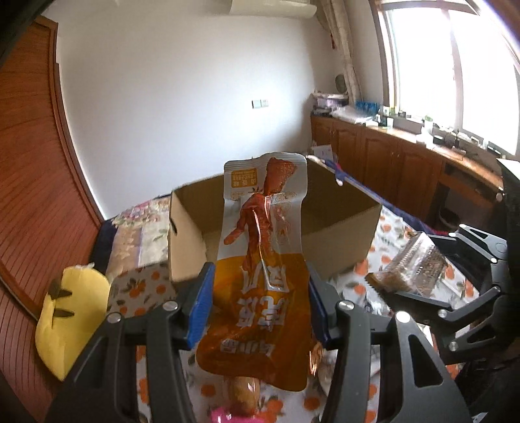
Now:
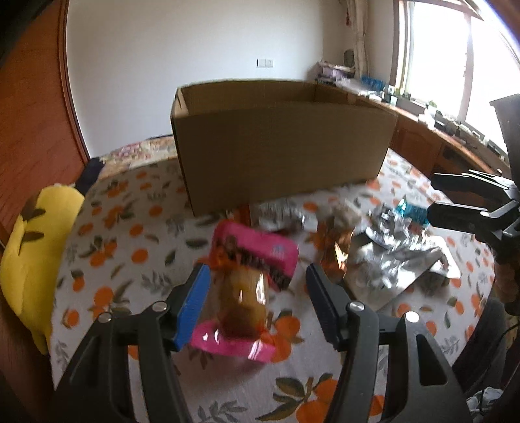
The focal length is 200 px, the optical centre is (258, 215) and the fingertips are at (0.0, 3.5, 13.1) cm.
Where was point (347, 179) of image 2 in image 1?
[334, 271]
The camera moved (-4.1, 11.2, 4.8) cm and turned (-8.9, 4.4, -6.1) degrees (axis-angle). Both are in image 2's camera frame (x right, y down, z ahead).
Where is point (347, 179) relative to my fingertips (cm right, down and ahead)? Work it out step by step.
Same point in image 1: (334, 271)
Lens distortion: too large to triangulate
Estimated depth ≈ 27.8 cm
Right of the camera ≈ 13.4 cm
Down from the camera ≈ -5.4 cm
From the fingertips = (right, down, depth) - fingertips = (13.4, -5.4, 27.8) - (0.0, 3.5, 13.1) = (13.4, -8.9, 14.7) cm
If I closed now, would that point be between the fingertips? no
